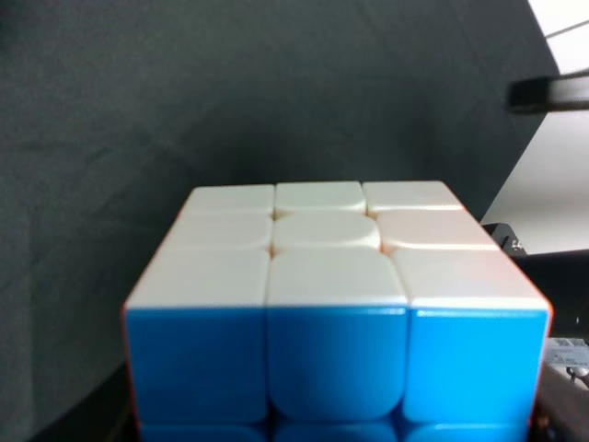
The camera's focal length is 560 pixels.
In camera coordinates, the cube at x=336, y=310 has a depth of three inches.
